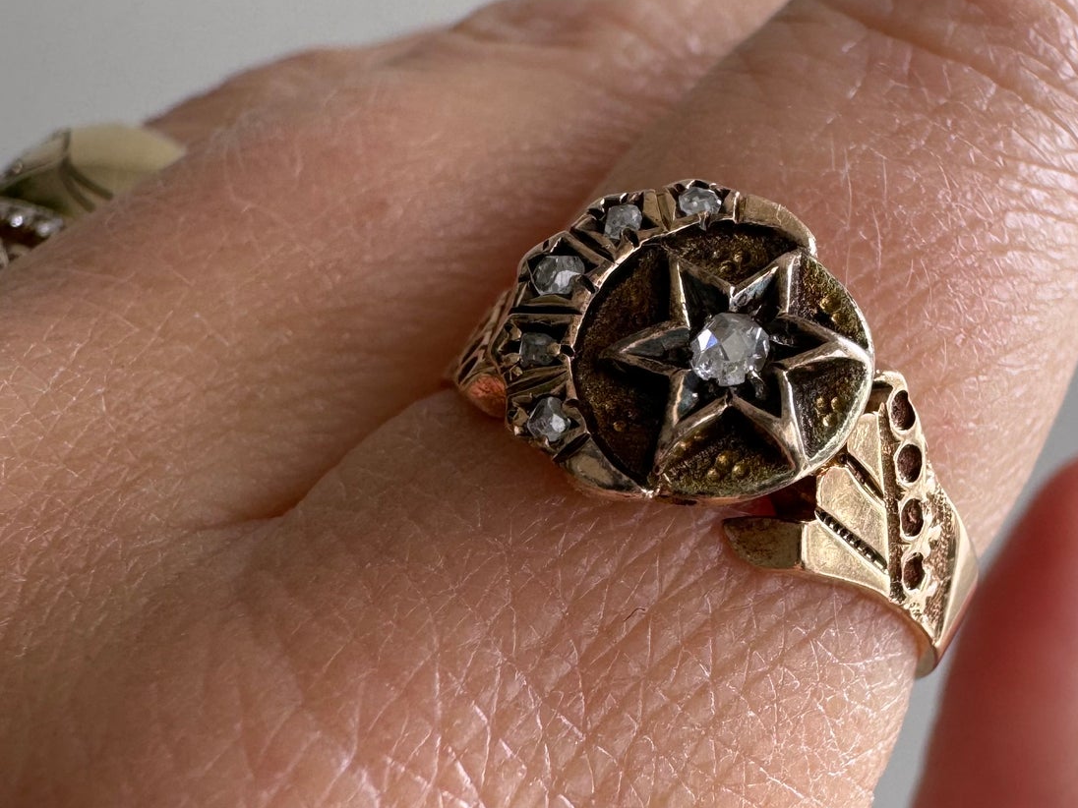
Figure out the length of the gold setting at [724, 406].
2.0 cm
